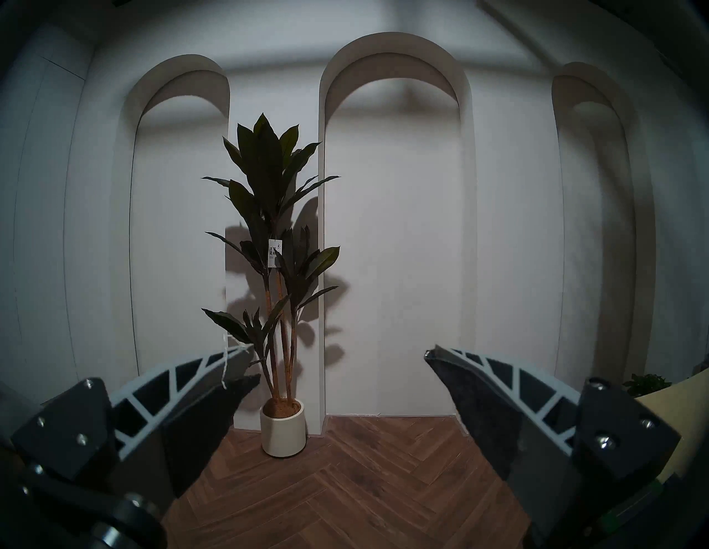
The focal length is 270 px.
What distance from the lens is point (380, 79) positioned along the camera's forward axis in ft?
4.85

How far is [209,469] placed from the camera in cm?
106.9

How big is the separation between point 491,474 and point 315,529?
0.78 meters

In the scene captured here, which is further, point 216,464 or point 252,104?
point 252,104

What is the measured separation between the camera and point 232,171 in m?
1.40

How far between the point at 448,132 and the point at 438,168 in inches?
8.86

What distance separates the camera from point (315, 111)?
4.322 ft

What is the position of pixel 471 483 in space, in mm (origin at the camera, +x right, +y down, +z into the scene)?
(516, 892, 989)

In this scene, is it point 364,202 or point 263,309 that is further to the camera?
point 364,202

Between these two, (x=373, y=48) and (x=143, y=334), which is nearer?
(x=373, y=48)

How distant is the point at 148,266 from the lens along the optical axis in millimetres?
1586

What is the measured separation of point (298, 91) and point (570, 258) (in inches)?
72.22

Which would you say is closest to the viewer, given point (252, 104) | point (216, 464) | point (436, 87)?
point (216, 464)

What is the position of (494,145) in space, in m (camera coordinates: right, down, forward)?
(0.742, -0.653, 1.285)

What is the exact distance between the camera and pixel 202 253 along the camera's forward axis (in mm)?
1563

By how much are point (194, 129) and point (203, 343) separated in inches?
52.54

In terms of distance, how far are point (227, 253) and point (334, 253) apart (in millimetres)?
572

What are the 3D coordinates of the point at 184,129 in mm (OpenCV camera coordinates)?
(-1033, -903, 1533)

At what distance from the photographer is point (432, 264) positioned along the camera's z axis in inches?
59.63

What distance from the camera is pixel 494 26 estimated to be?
124.4 cm

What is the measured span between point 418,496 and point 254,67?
7.204 feet

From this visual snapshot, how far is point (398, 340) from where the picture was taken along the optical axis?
1.55m

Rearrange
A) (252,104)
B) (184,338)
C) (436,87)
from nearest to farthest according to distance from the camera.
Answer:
(252,104) < (436,87) < (184,338)
